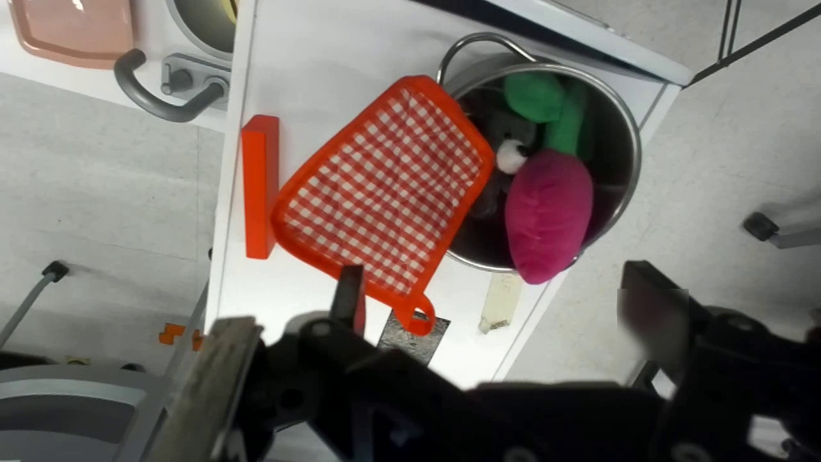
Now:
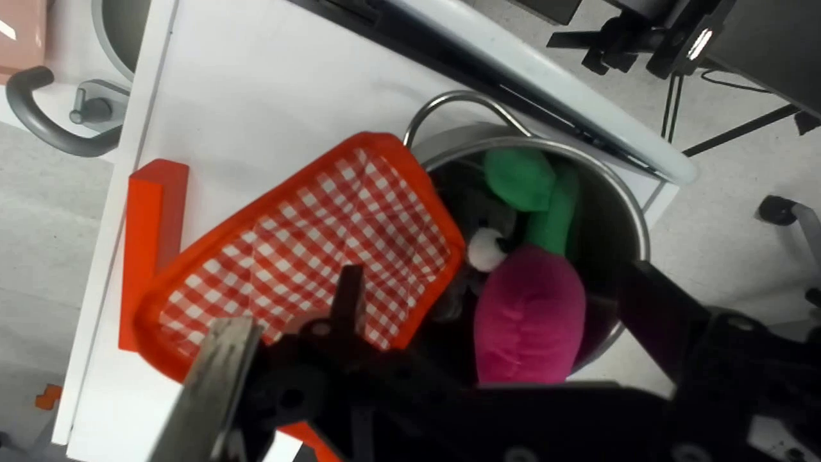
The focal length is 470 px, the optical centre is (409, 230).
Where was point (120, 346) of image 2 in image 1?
[248, 256]
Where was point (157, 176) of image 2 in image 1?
[259, 126]
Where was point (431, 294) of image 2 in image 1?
[471, 195]
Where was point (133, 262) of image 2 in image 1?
[251, 192]
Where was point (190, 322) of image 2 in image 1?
[304, 220]
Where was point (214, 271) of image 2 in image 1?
[315, 184]
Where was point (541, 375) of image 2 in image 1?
[556, 246]
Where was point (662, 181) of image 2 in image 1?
[665, 83]
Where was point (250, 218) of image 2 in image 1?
[334, 146]
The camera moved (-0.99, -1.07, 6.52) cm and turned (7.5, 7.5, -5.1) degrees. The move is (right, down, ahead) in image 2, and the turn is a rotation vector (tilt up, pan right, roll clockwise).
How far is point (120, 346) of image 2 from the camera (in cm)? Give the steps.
Same point in image 1: (248, 256)
Lens distortion: small
Corrected for the turn = (248, 256) rotated by (-7.5, -7.5, 5.1) degrees = (168, 303)
Disparity in x = 168 - 120 = 48 px
Pixels from centre = 168 - 409 = -241 px
Depth = (focal length * move right - pixels from centre * move ahead) / disparity = (470 * (-0.99) - (-241) * 6.52) / 48 = (-465.3 - (-1571.32)) / 48 = 1106.02 / 48 = 23.0 cm
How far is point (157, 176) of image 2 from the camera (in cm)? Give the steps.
Same point in image 1: (259, 126)
Lens distortion: small
Corrected for the turn = (259, 126) rotated by (-7.5, -7.5, 5.1) degrees = (200, 170)
Disparity in x = 200 - 157 = 43 px
Pixels from centre = 200 - 409 = -209 px
Depth = (focal length * move right - pixels from centre * move ahead) / disparity = (470 * (-0.99) - (-209) * 6.52) / 43 = (-465.3 - (-1362.68)) / 43 = 897.38 / 43 = 20.9 cm
